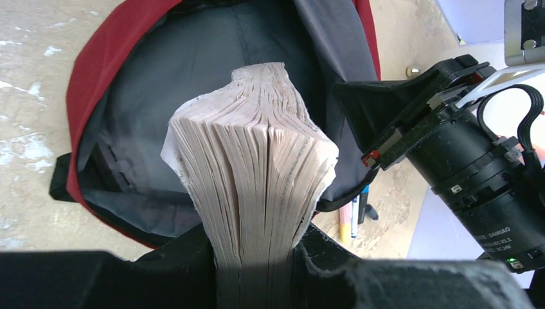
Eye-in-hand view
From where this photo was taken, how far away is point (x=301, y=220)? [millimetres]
85mm
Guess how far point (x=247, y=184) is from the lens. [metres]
0.080m
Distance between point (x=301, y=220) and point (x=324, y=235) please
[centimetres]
1.4cm
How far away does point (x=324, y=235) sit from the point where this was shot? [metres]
0.093m
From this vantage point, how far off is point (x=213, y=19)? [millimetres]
314mm
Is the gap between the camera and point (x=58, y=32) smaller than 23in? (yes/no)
Yes
